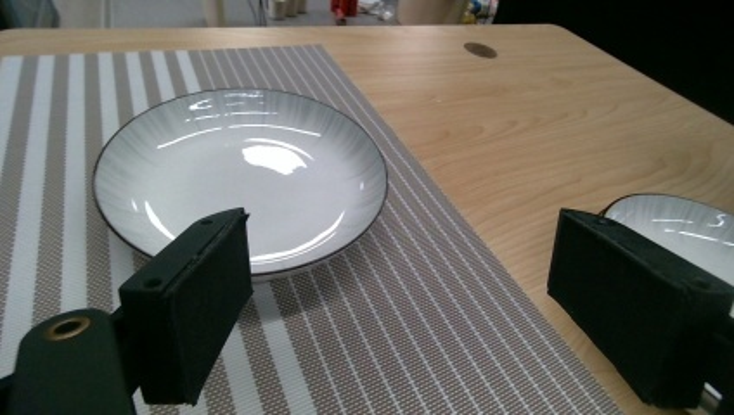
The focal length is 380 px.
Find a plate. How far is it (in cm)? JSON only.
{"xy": [258, 151], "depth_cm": 29.4}
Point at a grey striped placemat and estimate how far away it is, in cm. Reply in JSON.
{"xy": [400, 331], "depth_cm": 21.5}
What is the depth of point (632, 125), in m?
0.45
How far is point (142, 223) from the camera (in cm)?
22.5
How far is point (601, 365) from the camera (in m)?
0.22
